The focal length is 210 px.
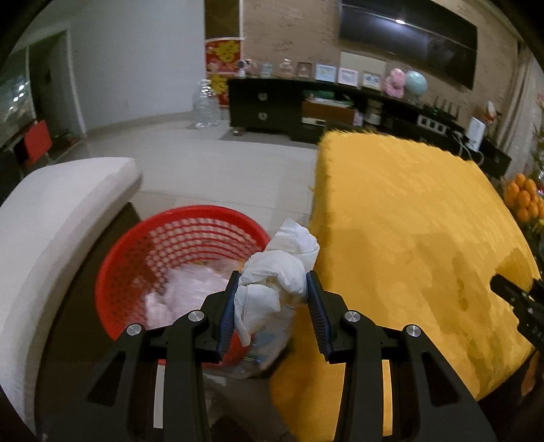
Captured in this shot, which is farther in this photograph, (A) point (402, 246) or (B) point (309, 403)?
(A) point (402, 246)

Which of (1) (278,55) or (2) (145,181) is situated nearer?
(2) (145,181)

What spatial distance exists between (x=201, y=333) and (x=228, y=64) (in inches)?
76.55

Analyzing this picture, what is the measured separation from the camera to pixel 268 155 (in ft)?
3.99

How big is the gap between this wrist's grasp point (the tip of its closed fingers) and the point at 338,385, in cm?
11.2

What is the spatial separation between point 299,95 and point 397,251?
1.27 m

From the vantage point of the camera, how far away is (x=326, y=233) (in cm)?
25.8

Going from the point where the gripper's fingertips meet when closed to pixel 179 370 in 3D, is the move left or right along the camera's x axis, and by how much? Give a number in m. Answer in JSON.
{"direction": "left", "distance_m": 0.027}

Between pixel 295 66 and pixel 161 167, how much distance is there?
1086 millimetres

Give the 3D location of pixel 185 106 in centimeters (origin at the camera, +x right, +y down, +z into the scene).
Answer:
(-87.7, -121.4, 174.3)

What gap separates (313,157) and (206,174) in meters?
0.64

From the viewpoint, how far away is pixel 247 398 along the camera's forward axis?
385 mm

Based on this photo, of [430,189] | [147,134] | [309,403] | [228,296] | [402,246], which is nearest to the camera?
[228,296]

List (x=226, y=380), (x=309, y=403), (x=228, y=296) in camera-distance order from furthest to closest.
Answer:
(x=226, y=380) > (x=309, y=403) > (x=228, y=296)

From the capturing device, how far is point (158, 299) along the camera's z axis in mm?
231

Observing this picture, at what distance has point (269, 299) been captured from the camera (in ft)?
0.31

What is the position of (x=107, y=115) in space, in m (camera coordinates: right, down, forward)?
(-2.211, -1.484, 1.864)

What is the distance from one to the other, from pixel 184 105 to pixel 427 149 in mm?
2090

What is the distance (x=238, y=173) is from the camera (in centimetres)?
107.2

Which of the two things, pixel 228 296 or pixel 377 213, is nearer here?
pixel 228 296

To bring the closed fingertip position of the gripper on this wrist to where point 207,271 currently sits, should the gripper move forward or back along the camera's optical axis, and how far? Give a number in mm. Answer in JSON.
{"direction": "forward", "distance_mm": 83}

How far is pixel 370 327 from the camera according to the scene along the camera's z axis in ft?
0.22

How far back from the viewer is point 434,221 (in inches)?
10.83

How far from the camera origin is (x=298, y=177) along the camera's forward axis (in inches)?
41.32

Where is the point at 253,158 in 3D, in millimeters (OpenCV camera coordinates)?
(-115, -398, 1186)

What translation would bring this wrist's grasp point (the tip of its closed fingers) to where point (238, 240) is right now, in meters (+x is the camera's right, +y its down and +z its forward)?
(-0.045, -0.017, 0.144)

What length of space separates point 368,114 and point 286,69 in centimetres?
65.6
